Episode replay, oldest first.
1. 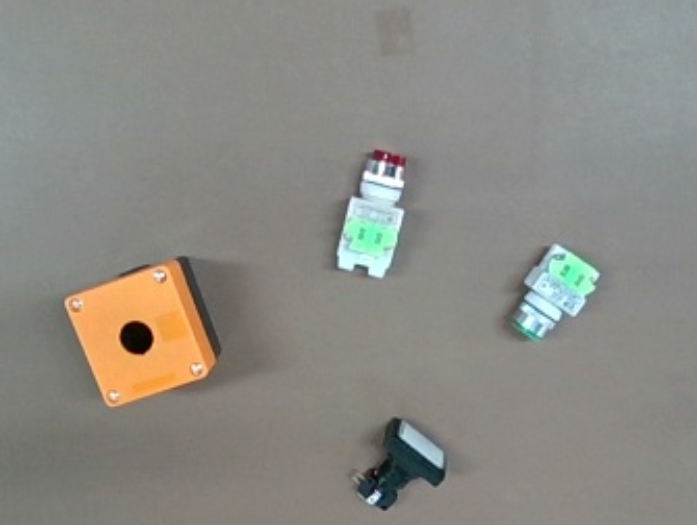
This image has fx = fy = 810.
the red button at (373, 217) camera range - 54.6 centimeters
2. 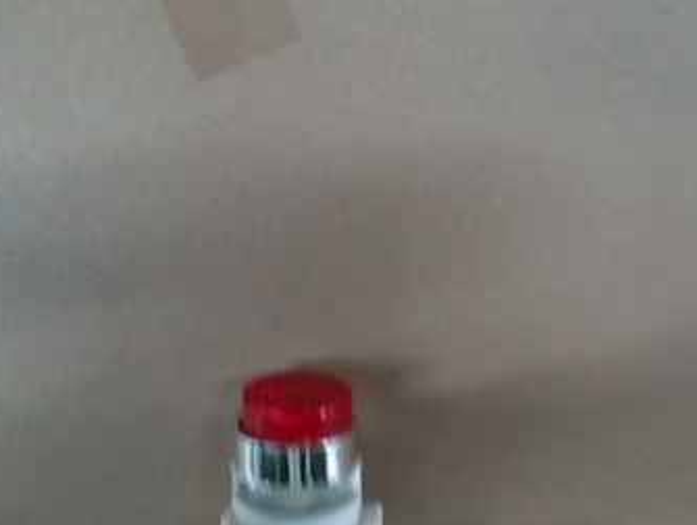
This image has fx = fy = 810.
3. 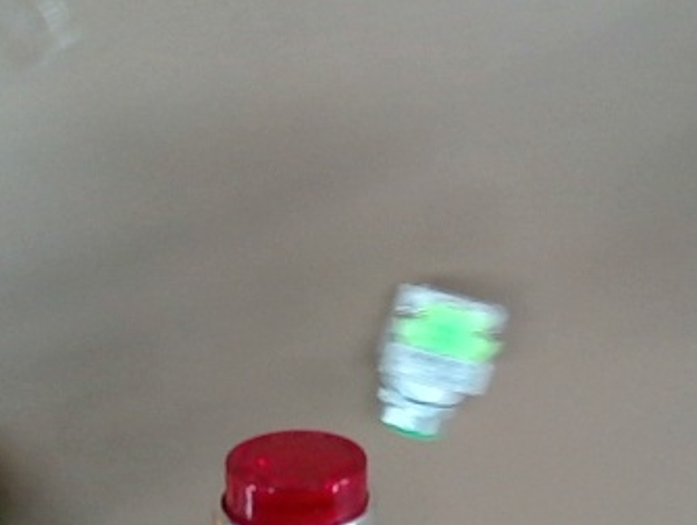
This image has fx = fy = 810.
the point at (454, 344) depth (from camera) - 33.1 centimeters
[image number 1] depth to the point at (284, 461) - 59.3 centimeters
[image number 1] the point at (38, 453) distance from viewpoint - 59.1 centimeters
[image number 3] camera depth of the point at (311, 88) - 32.5 centimeters
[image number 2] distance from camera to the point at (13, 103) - 17.1 centimeters
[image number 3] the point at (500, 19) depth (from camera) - 31.6 centimeters
